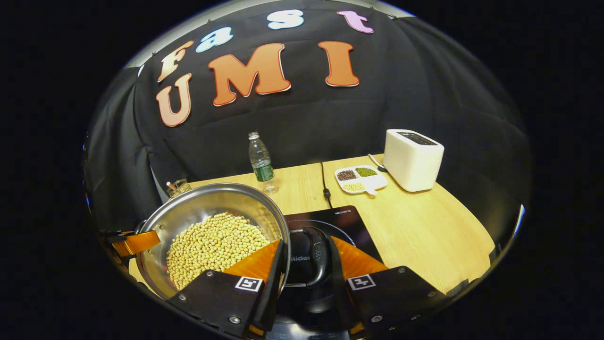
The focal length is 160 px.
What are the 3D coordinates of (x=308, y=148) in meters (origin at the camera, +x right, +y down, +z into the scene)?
(0.029, -0.134, 0.699)

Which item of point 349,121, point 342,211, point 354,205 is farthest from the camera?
point 349,121

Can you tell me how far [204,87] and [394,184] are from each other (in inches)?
36.44

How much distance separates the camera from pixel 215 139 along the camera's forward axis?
63.1 cm

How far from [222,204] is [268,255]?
0.186 meters

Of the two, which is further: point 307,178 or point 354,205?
point 307,178

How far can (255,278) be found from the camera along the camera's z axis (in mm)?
70

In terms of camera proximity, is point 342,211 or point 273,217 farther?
point 342,211

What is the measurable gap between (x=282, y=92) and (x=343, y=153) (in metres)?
0.433

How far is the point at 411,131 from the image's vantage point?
0.403m

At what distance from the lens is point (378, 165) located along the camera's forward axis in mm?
545

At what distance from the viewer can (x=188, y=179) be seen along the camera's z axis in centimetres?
73.8

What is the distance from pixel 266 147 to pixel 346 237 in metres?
0.571

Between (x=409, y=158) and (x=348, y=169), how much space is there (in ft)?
0.835

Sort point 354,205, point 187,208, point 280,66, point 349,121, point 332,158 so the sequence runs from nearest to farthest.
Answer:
point 187,208 < point 354,205 < point 280,66 < point 349,121 < point 332,158

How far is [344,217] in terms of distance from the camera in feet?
0.967

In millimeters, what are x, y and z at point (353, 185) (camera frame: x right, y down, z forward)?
(159, 41, 455)

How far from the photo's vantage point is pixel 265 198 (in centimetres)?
19.2

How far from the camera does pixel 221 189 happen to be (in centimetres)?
23.7

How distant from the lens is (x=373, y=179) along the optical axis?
18.09 inches

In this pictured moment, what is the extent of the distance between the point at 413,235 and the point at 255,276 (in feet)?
1.102

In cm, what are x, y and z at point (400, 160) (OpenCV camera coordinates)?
(29.3, -4.6, 37.9)

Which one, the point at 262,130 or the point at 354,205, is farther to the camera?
the point at 262,130
